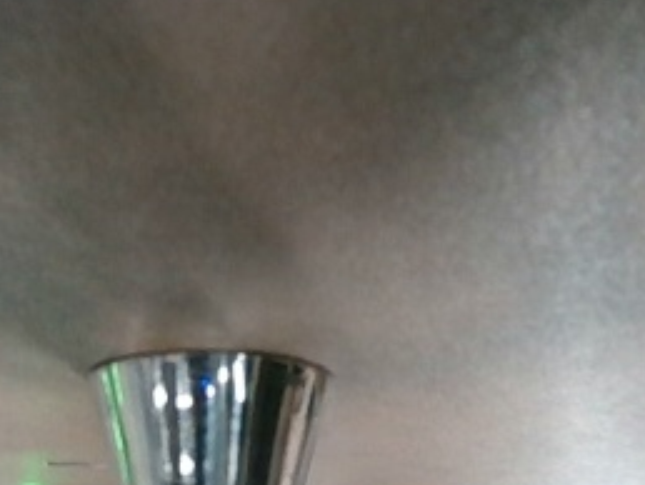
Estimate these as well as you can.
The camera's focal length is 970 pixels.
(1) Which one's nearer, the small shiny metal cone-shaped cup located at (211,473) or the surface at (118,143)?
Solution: surface at (118,143)
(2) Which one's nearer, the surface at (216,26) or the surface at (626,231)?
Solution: surface at (216,26)
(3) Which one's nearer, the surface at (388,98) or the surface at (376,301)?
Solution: surface at (388,98)
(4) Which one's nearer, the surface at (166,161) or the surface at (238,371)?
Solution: surface at (166,161)
